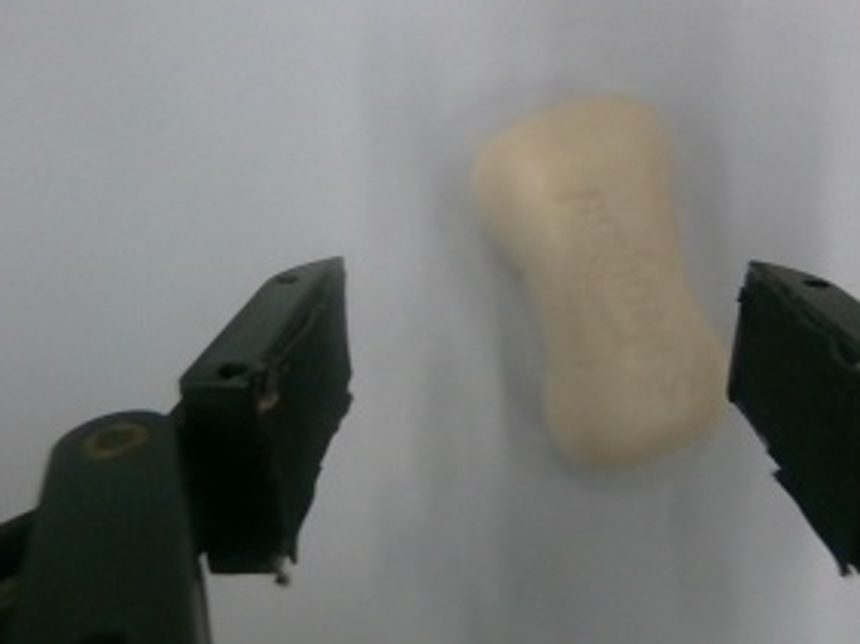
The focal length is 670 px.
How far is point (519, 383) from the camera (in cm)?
18.9
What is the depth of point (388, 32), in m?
0.172
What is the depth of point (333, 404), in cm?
9.6
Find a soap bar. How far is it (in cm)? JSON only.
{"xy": [571, 175], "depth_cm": 15.3}
